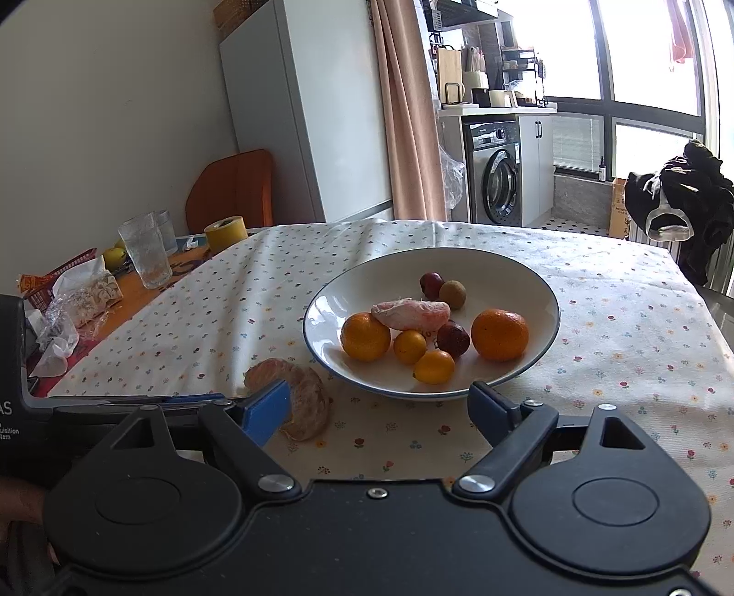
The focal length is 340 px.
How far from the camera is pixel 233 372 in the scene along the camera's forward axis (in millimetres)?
282

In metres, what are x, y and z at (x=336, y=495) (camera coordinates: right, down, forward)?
(-0.007, 0.035, 0.054)

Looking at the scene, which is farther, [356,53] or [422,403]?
[356,53]

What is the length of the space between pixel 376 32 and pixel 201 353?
4.109ft

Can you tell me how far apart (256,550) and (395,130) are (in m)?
1.327

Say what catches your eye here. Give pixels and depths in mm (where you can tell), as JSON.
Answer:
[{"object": "yellow tape roll", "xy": [225, 232], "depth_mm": 580}, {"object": "brown fruit", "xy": [452, 294], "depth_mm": 308}, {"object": "drinking glass", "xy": [146, 257]}, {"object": "peeled citrus segment", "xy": [303, 390], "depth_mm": 232}, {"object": "white bowl", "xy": [505, 280], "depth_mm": 306}, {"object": "pale pink segment", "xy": [411, 314], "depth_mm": 257}]

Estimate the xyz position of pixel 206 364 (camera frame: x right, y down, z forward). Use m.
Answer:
(-0.168, 0.061, 0.302)

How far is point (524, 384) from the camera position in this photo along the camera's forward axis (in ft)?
0.748

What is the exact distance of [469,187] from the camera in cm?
160.0

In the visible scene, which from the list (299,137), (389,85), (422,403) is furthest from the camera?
(389,85)

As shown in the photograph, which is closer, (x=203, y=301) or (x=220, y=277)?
(x=203, y=301)

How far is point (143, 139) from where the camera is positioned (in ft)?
3.264

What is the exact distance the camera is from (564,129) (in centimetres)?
217.9

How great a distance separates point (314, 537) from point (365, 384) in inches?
6.24

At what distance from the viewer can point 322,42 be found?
2.852ft

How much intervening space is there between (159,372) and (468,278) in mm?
333

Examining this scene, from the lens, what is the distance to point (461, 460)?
0.187 metres

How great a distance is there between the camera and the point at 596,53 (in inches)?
64.06
